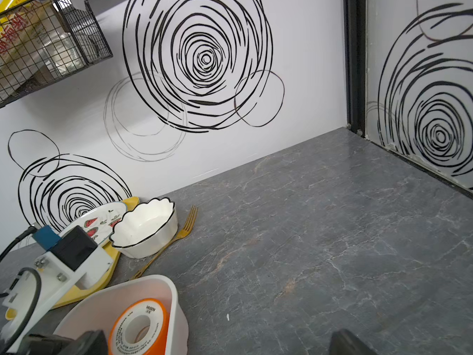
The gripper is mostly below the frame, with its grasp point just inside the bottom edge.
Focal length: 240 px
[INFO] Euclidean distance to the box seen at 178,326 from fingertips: 17.3 cm
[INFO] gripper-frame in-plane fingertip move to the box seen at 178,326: left: 4.2 cm / down: 12.8 cm
